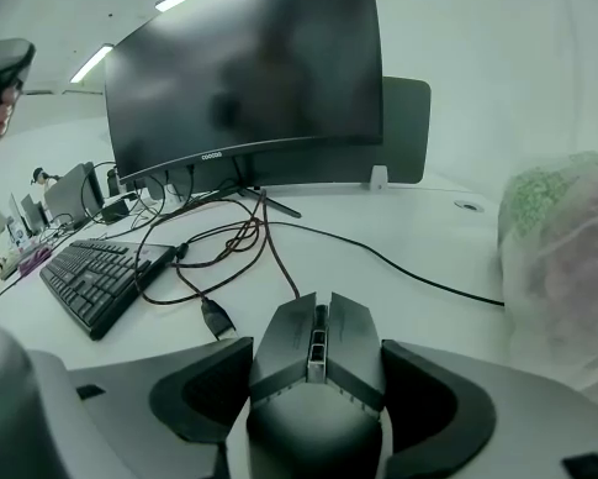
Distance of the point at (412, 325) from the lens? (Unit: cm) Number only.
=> 11.8
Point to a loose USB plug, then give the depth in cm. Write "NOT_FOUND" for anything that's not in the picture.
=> (213, 312), 13.3 centimetres
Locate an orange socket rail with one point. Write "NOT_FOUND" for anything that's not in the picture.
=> NOT_FOUND
